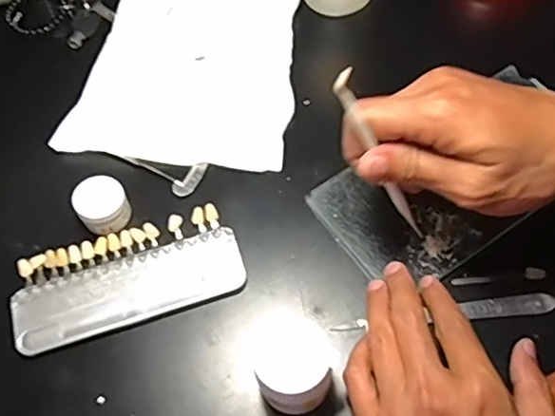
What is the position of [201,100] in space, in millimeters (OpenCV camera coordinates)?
(-59, -85, 468)

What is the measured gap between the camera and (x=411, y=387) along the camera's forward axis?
31.2 cm

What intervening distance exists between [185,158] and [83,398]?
0.180m

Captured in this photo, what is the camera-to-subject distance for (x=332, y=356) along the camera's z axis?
0.368 metres

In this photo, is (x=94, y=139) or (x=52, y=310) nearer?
(x=52, y=310)

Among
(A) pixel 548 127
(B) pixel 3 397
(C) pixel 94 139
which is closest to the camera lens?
(A) pixel 548 127

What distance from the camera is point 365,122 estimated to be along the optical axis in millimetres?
310

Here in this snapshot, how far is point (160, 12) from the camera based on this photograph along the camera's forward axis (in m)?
0.507

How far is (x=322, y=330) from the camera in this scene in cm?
37.8

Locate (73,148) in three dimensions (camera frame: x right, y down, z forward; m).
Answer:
(-0.152, -0.044, 0.443)

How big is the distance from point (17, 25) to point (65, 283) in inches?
9.81

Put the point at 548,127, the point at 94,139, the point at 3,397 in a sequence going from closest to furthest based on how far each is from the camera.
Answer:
the point at 548,127
the point at 3,397
the point at 94,139

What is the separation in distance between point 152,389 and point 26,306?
10.2 centimetres

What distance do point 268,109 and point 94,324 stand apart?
0.662 ft

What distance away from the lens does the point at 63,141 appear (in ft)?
1.462

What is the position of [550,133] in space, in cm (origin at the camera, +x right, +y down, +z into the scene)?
(13.5, -3.7, 29.4)

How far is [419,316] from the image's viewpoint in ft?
1.089

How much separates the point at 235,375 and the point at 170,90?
23.2 centimetres

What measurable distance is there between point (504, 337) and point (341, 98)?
0.188 metres

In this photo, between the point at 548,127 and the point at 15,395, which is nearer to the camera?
the point at 548,127

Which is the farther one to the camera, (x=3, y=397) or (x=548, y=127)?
(x=3, y=397)

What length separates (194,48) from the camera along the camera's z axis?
0.488m

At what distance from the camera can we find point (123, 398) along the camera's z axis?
0.361 metres
